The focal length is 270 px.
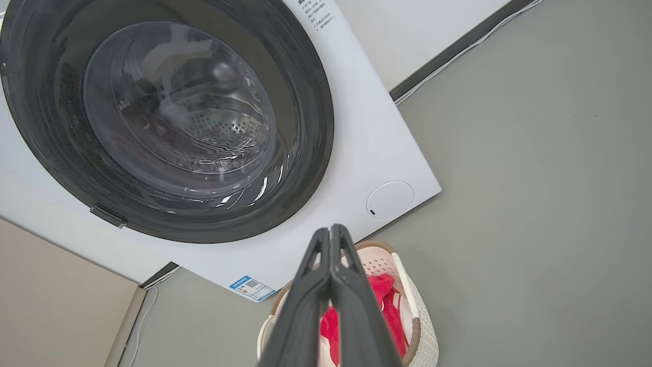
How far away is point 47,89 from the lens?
412mm

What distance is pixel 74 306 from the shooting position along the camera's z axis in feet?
4.008

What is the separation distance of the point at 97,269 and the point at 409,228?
1665 mm

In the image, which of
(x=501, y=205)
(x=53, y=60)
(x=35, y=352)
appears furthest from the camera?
(x=35, y=352)

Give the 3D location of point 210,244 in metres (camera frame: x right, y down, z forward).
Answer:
(-0.276, 0.144, 0.632)

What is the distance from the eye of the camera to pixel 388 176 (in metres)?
0.590

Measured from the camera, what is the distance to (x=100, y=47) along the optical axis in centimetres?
41.0

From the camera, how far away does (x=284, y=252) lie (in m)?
0.677

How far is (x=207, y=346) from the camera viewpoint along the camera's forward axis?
0.861 metres

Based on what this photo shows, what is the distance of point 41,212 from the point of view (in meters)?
1.207

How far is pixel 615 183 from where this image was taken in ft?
1.397

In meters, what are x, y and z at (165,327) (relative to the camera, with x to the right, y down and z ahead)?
(-0.729, 0.651, 1.150)

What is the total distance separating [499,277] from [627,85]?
48.8 centimetres

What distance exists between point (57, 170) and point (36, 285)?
3.986 ft

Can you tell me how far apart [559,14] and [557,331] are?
3.121 feet

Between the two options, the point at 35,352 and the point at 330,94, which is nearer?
the point at 330,94

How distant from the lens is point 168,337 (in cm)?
107.9

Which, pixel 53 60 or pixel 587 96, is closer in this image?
pixel 53 60

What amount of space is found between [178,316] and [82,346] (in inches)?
20.93

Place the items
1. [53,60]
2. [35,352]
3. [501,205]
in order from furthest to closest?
[35,352], [501,205], [53,60]

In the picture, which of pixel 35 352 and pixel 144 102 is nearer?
pixel 144 102

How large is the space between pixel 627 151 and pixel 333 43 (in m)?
0.538

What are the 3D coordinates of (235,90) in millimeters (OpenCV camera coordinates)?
(-160, -163, 494)
